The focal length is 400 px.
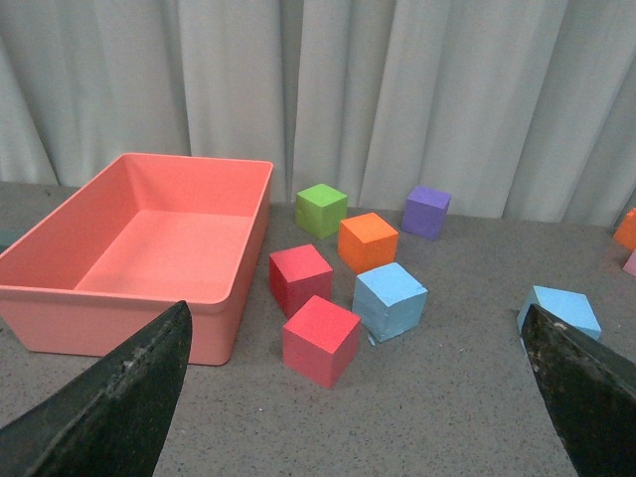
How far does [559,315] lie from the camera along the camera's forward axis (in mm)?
437

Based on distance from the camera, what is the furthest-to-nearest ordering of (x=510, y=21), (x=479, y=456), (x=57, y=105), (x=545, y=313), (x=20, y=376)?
(x=57, y=105)
(x=510, y=21)
(x=20, y=376)
(x=479, y=456)
(x=545, y=313)

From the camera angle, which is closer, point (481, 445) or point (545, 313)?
point (545, 313)

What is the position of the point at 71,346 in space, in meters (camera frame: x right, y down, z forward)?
(-0.258, 0.107, 0.412)

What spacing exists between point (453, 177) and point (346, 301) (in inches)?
12.96

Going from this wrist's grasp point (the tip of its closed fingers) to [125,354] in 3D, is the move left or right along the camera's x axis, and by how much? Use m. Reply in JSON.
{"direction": "left", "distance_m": 0.048}

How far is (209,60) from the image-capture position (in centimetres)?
61.3

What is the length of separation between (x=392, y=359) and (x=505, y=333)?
0.156 m

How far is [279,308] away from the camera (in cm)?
50.2

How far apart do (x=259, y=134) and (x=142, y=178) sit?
0.206m

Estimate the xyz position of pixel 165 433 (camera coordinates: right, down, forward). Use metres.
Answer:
(-0.034, 0.042, 0.088)

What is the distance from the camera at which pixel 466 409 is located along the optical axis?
39.6 cm

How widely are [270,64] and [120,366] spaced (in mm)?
612

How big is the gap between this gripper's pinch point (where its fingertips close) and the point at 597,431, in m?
0.054

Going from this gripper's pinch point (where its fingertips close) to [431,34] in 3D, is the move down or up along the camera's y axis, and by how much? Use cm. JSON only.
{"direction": "up", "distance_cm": 31.8}

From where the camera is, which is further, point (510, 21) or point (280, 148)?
point (280, 148)

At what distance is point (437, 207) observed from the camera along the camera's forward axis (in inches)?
24.49

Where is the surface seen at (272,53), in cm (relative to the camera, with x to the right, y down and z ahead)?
(-6.7, -29.0, 59.8)

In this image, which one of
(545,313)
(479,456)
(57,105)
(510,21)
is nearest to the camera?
(545,313)

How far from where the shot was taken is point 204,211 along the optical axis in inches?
26.80

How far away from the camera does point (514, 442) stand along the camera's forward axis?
369 millimetres

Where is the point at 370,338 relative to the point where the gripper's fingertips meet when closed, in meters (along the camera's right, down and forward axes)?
(0.052, 0.093, 0.367)

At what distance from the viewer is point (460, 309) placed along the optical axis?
20.49 inches

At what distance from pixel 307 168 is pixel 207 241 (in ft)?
0.703

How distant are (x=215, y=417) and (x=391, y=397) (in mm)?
175

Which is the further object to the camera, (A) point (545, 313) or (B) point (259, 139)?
(B) point (259, 139)

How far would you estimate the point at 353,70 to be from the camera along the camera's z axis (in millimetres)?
618
